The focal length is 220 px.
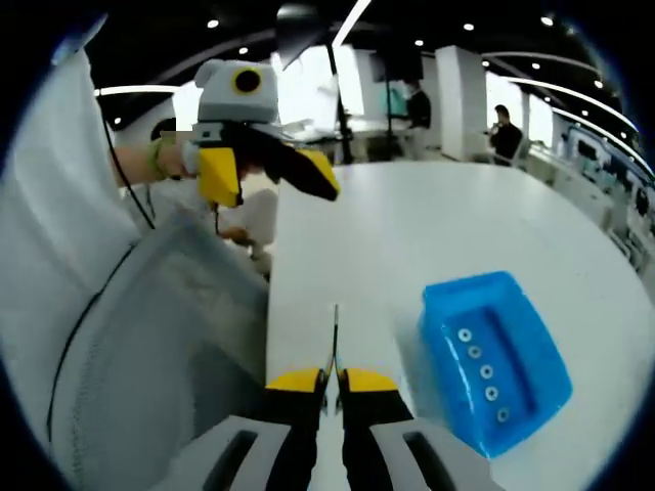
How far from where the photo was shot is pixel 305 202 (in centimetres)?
50.6

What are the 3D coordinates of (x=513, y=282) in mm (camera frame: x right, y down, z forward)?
(205, 24, 177)

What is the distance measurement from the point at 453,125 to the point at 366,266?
12.284 ft

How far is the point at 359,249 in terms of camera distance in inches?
13.40

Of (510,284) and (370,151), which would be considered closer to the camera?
(510,284)

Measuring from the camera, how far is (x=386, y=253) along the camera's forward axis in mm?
326

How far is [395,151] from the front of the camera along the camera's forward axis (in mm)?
2038

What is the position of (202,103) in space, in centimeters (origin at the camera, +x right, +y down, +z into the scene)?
(-10.8, -13.3, 12.2)

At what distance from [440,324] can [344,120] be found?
0.897 m

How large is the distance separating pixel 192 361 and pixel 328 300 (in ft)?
0.570

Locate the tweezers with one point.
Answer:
(335,331)

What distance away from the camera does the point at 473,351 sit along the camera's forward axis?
180mm

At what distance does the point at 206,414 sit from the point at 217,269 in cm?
16.7

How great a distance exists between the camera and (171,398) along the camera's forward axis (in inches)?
4.60

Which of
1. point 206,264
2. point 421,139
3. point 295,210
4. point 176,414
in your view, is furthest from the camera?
point 421,139

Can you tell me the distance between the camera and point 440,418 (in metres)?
0.139

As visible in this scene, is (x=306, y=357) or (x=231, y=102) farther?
(x=306, y=357)

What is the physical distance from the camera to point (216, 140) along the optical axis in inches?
5.40
